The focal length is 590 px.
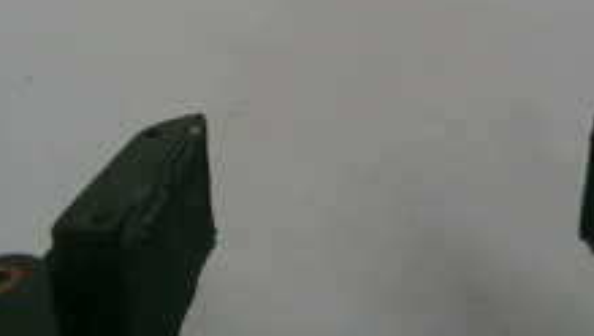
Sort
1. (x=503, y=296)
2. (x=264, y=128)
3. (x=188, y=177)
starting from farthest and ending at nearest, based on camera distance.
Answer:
(x=264, y=128)
(x=503, y=296)
(x=188, y=177)

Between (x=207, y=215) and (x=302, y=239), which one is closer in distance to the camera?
(x=207, y=215)

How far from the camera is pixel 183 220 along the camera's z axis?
85 mm

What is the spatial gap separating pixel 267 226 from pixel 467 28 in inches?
3.10

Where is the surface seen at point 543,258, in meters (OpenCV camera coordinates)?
(0.056, 0.021, 0.132)

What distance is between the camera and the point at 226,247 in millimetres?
141

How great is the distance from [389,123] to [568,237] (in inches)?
2.00

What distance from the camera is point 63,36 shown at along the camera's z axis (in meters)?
0.172

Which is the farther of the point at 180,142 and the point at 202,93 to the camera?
the point at 202,93

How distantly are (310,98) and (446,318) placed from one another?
0.064m

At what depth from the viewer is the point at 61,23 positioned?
0.174 m

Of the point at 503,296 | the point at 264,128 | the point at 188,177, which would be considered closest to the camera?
the point at 188,177

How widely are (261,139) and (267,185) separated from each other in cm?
1.3

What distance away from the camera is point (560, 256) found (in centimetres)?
13.2

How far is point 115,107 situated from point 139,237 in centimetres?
9.6

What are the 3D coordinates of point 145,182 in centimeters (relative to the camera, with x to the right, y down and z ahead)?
(-1.9, 0.2, 7.7)

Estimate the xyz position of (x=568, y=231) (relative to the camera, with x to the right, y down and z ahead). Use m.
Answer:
(0.063, 0.015, 0.134)

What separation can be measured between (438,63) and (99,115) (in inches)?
3.60

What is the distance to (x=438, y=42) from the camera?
0.525 feet

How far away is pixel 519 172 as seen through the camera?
0.142 metres

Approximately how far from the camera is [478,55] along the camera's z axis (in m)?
0.157

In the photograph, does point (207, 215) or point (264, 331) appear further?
point (264, 331)

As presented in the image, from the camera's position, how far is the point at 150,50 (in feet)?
0.549
